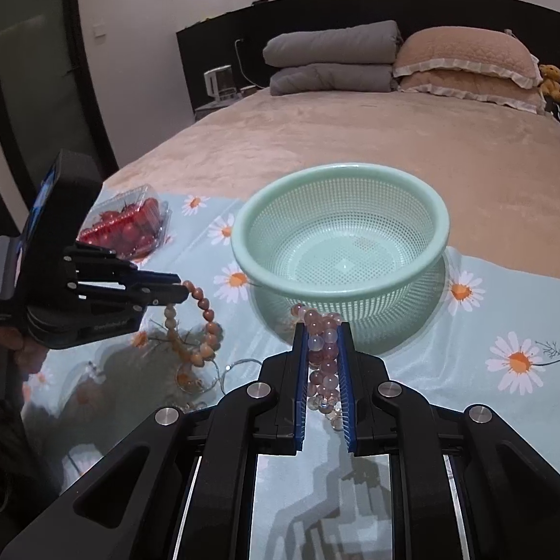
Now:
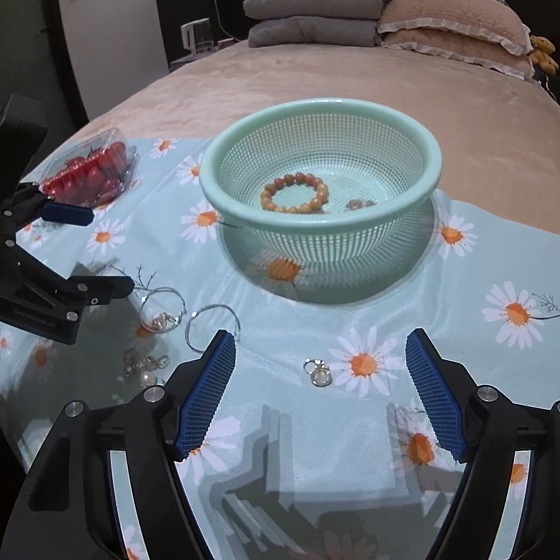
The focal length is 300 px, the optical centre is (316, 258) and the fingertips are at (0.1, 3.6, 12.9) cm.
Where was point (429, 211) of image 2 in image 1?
[441, 269]
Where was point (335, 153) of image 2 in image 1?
[354, 215]
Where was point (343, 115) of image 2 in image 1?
[361, 179]
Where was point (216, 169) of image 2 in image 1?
[246, 235]
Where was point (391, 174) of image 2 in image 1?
[406, 234]
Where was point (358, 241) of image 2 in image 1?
[374, 304]
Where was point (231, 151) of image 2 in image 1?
[259, 217]
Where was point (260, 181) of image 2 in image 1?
[286, 244]
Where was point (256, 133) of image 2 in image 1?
[281, 198]
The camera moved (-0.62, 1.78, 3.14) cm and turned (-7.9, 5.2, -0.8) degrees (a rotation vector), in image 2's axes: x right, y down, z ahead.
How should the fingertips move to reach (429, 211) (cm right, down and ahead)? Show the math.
In image 1: (441, 269)
Lens distortion: small
Without the rotation = (441, 269) rotated by (7.9, -5.2, 0.8) degrees = (411, 229)
Parallax in x = 411 − 429 = -18 px
Pixels from centre = 411 − 316 = 95 px
Depth = (focal length × move right − pixels from centre × move ahead) ÷ parallax = (300 × (-0.62) − 95 × 3.14) ÷ (-18) = (-186 − 298.3) ÷ (-18) = -484.3 ÷ (-18) = 26.9 cm
Right of the camera ≈ 10.8 cm
Down from the camera ≈ -4.5 cm
From the fingertips = (right, down, depth) − fingertips = (10.8, -4.5, 26.9) − (0.1, 3.6, 12.9) = (10.7, -8.1, 14.0) cm
Between the fingers? no
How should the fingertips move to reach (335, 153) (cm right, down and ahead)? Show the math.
In image 1: (354, 215)
Lens distortion: too large to triangulate
Depth ≈ 34.0 cm
Right of the camera ≈ 2.2 cm
Down from the camera ≈ -12.4 cm
From the fingertips = (right, down, depth) − fingertips = (2.2, -12.4, 34.0) − (0.1, 3.6, 12.9) = (2.1, -16.0, 21.1) cm
Between the fingers? no
